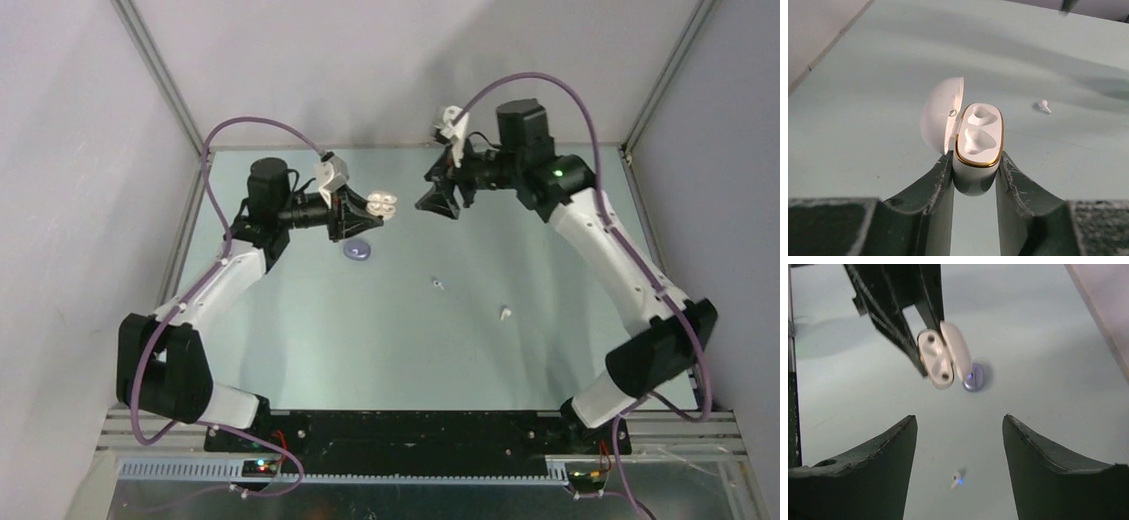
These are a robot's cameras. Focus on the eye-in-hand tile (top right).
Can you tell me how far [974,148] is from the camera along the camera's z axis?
0.114 m

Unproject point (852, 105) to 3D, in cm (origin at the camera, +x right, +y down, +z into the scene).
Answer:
(-20.7, -4.4, 49.5)

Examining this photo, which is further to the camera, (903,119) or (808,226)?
(903,119)

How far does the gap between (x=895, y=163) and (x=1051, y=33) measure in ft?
1.610

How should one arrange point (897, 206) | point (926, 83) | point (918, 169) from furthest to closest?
point (926, 83) > point (918, 169) > point (897, 206)

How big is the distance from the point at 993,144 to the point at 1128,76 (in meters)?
0.561

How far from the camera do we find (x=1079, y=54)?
558 mm

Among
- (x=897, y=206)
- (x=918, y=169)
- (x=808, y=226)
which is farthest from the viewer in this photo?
(x=918, y=169)

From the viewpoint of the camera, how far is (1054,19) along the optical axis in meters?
0.634

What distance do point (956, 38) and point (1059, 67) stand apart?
257 millimetres

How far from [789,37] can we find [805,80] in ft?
0.280

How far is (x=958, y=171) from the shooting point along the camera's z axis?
0.113 meters

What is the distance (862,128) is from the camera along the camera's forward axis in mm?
464

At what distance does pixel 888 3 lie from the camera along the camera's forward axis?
0.686 meters

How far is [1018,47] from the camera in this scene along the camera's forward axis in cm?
57.5

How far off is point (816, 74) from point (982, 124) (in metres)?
0.534

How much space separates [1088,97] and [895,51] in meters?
0.443

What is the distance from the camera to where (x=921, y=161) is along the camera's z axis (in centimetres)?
42.4

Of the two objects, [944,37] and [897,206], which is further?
[944,37]

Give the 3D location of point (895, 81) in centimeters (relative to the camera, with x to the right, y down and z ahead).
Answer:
(-13.2, -9.7, 52.6)

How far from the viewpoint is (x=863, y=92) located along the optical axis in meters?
0.514

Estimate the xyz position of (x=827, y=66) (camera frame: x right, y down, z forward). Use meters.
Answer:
(-0.287, -0.135, 0.559)

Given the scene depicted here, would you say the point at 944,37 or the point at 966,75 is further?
the point at 944,37
